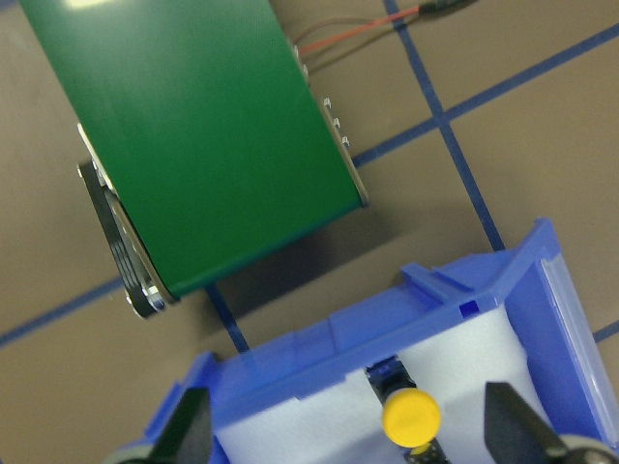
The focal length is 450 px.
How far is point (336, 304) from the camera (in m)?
0.388
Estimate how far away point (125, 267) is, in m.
0.315
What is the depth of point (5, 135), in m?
0.369
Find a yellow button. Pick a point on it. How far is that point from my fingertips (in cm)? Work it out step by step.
Where the fingertips would meet: at (344, 395), depth ≈ 16.0 cm
Yellow button: at (411, 413), depth ≈ 29.8 cm
Ahead = object depth − fingertip depth = 29.8 − 16.0 = 13.8 cm
Right of the fingertips ≈ 5.5 cm
Down from the fingertips ≈ 6.2 cm
Straight-line distance = √(ahead² + right² + down²) = √(13.8² + 5.5² + 6.2²) = 16.1 cm
